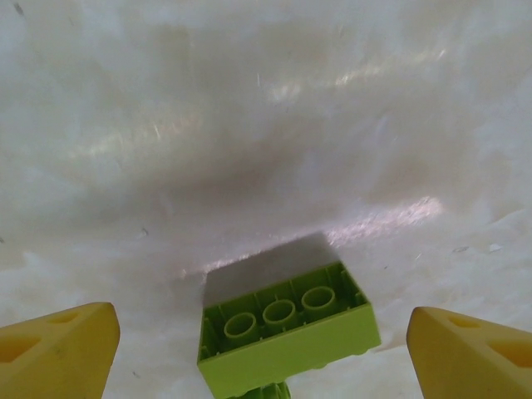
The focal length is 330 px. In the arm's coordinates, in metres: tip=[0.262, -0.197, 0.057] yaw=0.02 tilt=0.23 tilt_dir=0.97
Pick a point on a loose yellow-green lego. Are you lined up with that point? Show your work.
Loose yellow-green lego: pixel (287, 328)
Where the gripper would land: (248, 256)
Offset right in the image ≈ 0.011 m
Offset up in the image ≈ -0.017 m
Image right, in the arm's axes = (cos(yaw), sin(yaw)) = (cos(0.02), sin(0.02)) = (1.000, 0.020)
Image up, in the arm's axes = (-sin(yaw), cos(yaw)) = (-0.020, 1.000)
Move = offset right × image right + offset up × image up = 0.011 × (1.000, 0.020) + (-0.017) × (-0.020, 1.000) = (0.011, -0.017) m
Goal = tip + move = (0.262, -0.197) + (0.011, -0.017) = (0.273, -0.214) m
Length of the move = √(0.011² + (-0.017)²) = 0.02025 m
Lined up (within 0.02 m)? 0.02025 ≥ 0.02, so no
